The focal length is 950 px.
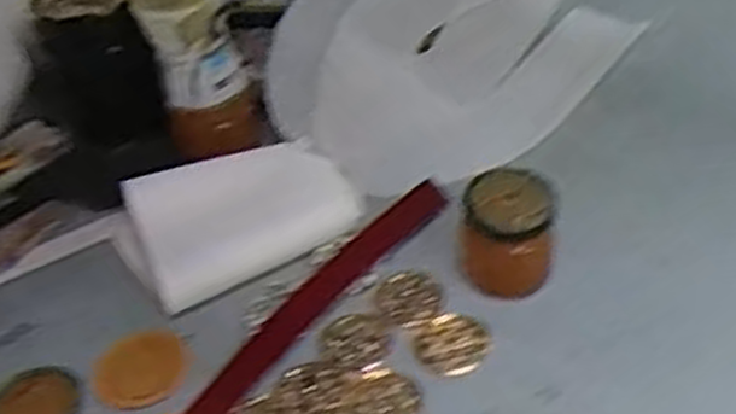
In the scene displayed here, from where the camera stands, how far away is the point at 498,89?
76.6 centimetres

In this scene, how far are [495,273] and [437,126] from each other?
0.618ft

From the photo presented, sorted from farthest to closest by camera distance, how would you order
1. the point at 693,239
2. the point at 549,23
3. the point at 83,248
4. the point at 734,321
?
1. the point at 549,23
2. the point at 83,248
3. the point at 693,239
4. the point at 734,321

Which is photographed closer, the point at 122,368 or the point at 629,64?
the point at 122,368

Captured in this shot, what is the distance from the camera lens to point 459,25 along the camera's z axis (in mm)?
767

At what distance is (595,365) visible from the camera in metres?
0.577

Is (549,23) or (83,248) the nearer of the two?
(83,248)

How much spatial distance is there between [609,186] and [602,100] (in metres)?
0.089

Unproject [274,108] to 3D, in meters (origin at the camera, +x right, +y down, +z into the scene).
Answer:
(-0.072, -0.076, 0.746)

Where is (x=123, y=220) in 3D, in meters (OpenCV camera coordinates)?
(-0.180, 0.010, 0.713)

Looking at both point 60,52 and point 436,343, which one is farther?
point 60,52

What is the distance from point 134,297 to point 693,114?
17.35 inches

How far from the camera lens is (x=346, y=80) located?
2.460 feet

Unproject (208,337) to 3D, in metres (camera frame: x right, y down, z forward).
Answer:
(-0.106, 0.087, 0.636)

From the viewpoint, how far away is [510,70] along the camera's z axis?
0.771 m

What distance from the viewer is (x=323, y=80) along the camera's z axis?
749 millimetres

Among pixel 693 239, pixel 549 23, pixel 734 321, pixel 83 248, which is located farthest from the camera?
pixel 549 23

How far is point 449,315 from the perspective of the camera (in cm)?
61.5

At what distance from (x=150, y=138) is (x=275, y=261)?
0.647 feet

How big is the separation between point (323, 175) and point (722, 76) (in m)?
0.332

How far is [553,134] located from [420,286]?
17.8 centimetres

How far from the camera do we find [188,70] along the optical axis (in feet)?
2.286

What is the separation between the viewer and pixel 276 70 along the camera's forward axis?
2.453 ft
